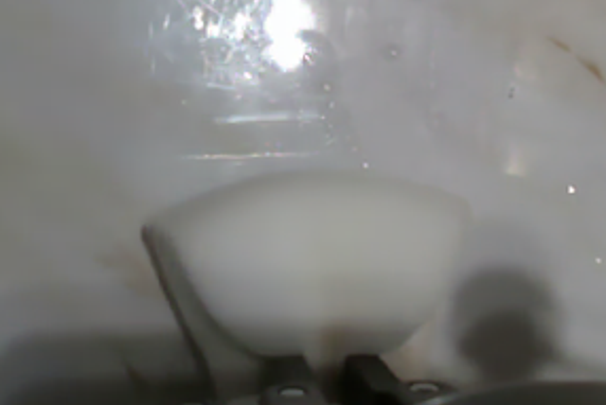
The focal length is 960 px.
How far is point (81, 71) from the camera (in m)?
0.233
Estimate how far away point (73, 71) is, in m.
0.233
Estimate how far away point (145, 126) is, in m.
0.233
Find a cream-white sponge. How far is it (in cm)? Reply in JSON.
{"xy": [312, 251], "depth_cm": 19.7}
